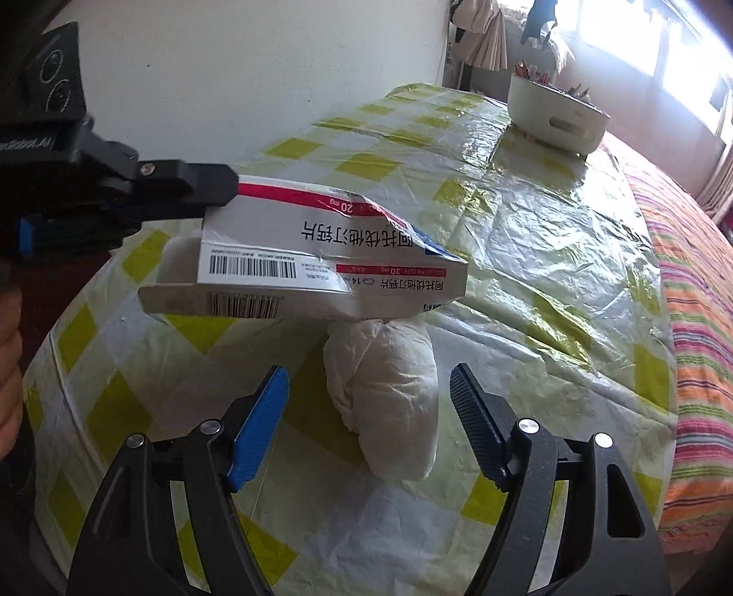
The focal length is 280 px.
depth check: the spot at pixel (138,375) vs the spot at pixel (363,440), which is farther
the spot at pixel (138,375)
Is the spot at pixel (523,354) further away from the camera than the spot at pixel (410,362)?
yes
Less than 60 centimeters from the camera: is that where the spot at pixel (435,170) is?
yes
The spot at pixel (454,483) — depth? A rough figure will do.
11 centimeters
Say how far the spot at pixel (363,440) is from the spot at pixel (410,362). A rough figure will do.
4 centimeters
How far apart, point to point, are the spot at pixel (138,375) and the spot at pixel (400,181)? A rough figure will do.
28 centimeters
